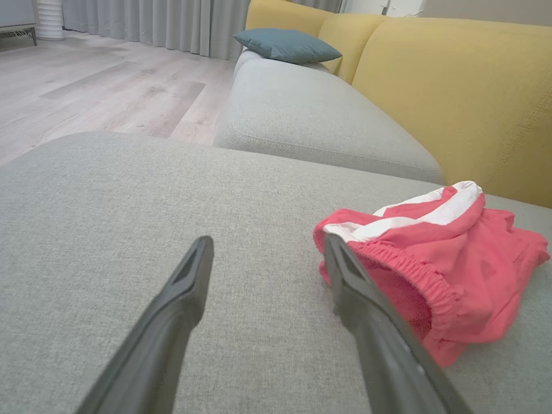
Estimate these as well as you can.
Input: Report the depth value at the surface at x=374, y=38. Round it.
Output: About 137 centimetres.
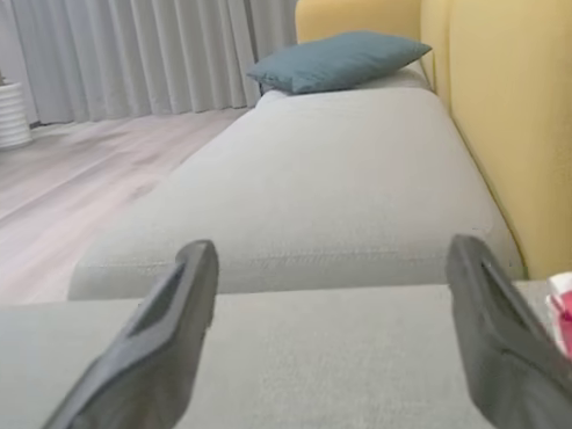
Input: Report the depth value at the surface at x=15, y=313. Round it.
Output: About 52 centimetres.
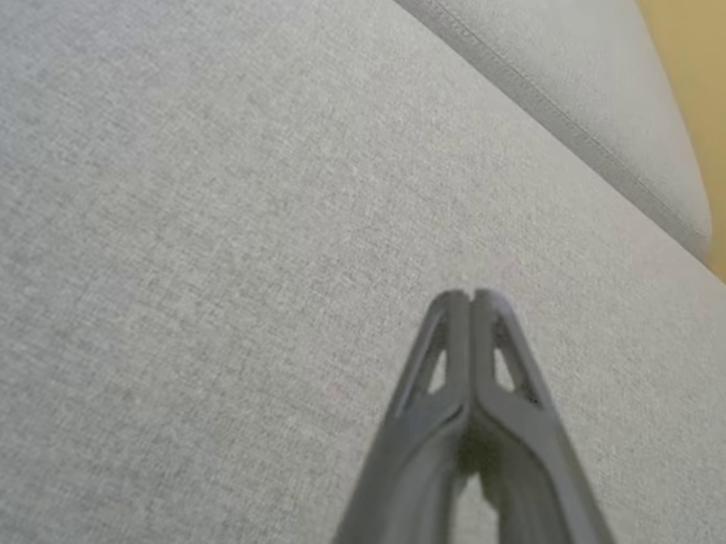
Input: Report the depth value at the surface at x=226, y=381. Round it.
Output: About 19 centimetres.
